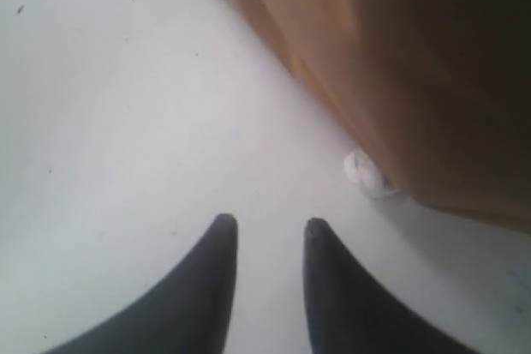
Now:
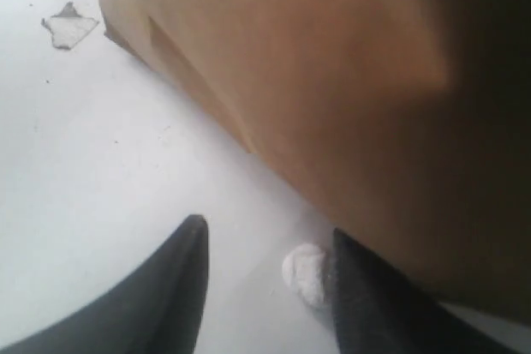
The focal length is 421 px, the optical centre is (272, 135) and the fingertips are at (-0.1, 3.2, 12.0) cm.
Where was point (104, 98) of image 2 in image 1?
[181, 13]
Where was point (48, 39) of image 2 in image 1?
out of view
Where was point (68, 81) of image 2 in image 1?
out of view
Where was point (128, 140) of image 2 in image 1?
[202, 53]
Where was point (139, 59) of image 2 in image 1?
out of view
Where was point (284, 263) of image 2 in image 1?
[345, 161]
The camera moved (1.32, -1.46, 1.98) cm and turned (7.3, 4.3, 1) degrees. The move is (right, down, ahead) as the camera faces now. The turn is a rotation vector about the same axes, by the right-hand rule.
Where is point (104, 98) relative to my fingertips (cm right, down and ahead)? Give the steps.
Same point in image 1: (181, 13)
Lens distortion: small
Corrected for the turn = (181, 13) rotated by (-7.3, -4.3, -1) degrees = (149, 69)
Shift in x = 149 - 104 = 45 px
Pixels from centre = 149 - 272 = -123 px
Depth = (focal length * move right - pixels from centre * move ahead) / shift = (421 * 1.32 - (-123) * 1.98) / 45 = (555.72 - (-243.54)) / 45 = 799.26 / 45 = 17.8 cm
Right of the camera = (x - centre x) * depth / focal length = (104 - 272) * 17.8 / 421 = -7.1 cm
Down from the camera = (y - centre y) * depth / focal length = (98 - 135) * 17.8 / 421 = -1.6 cm
Offset = (right, down, depth) - fingertips = (-7.1, -1.6, 17.8) - (-0.1, 3.2, 12.0) = (-7.0, -4.8, 5.8) cm
Is that point where the fingertips would close? no
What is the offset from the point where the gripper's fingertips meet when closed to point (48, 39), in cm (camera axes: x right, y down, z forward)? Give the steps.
Same point in image 1: out of view, so can't triangulate
Estimated depth ≈ 18.4 cm
Right of the camera = (x - centre x) * depth / focal length = (48 - 272) * 18.4 / 421 = -9.8 cm
Down from the camera = (y - centre y) * depth / focal length = (39 - 135) * 18.4 / 421 = -4.2 cm
Offset = (right, down, depth) - fingertips = (-9.8, -4.2, 18.4) - (-0.1, 3.2, 12.0) = (-9.7, -7.4, 6.4) cm
Is that point where the fingertips would close? no
